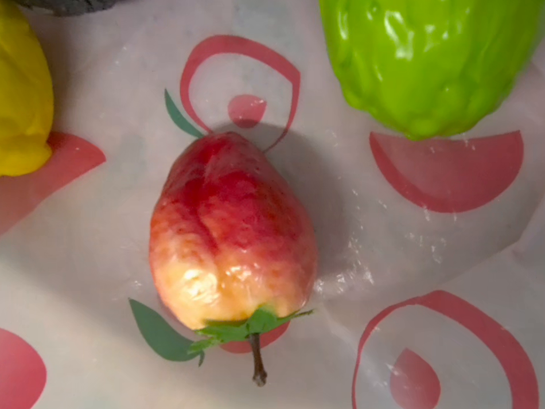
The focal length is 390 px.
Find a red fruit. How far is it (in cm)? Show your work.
Location: (232, 230)
Opposite edges: (213, 134), (243, 319)
Apparent span = sqrt((243 - 213)^2 + (319 - 134)^2) = 187 px
True span: about 6.4 cm
Distance = focal length * true span / apparent span = 390 * 6.4 / 187 = 13.3 cm
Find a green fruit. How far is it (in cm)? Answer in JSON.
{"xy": [439, 19], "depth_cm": 9.5}
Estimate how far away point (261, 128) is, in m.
0.159
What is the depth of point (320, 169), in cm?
16.1
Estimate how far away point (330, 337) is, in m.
0.170
